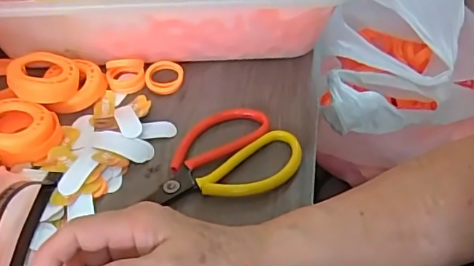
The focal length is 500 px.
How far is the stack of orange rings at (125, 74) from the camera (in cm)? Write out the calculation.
Endpoints: (106, 76), (145, 76)
True size ≈ 3.6 cm
Size in pixels = 145 − 106 = 39 px
Distance from the camera = focal length × true size ÷ size in pixels = 500 × 3.6 ÷ 39 = 46.2 cm
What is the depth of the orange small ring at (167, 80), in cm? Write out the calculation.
Endpoints: (144, 78), (184, 78)
True size ≈ 3.7 cm
Size in pixels = 184 − 144 = 40 px
Distance from the camera = focal length × true size ÷ size in pixels = 500 × 3.7 ÷ 40 = 46.2 cm
